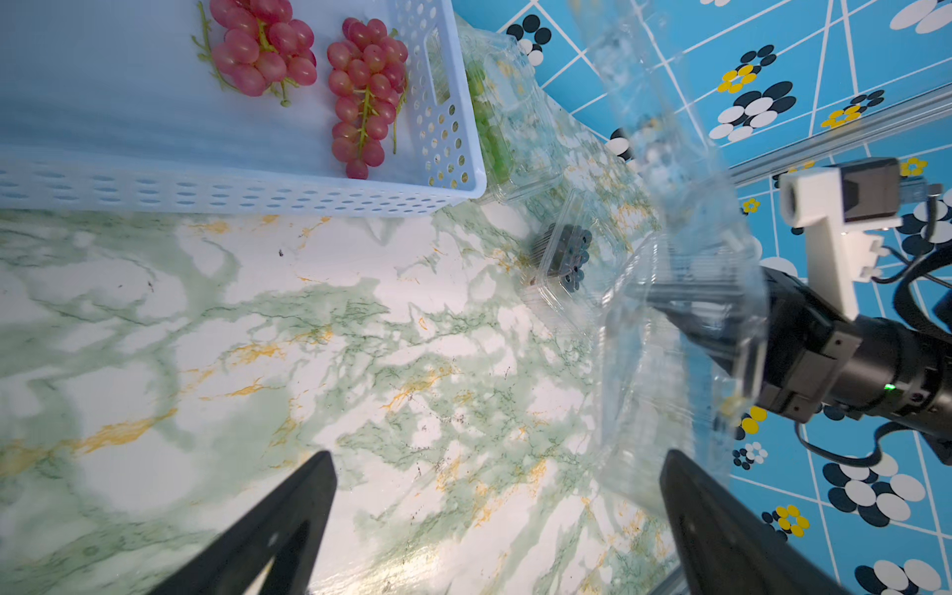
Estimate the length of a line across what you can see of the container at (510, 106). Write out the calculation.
Physical span ≈ 23.9 cm
Edge pixels: (501, 34), (524, 198)
Span in the image = sqrt((524 - 501)^2 + (198 - 34)^2) = 166 px
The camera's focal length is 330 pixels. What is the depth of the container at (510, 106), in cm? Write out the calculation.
Depth = focal length * physical span / span in the image = 330 * 23.9 / 166 = 47.5 cm
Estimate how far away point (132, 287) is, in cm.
19.3
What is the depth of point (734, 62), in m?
0.539
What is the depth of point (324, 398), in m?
0.249
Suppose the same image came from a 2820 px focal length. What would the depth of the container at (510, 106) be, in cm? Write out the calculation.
Depth = focal length * physical span / span in the image = 2820 * 23.9 / 166 = 406.0 cm
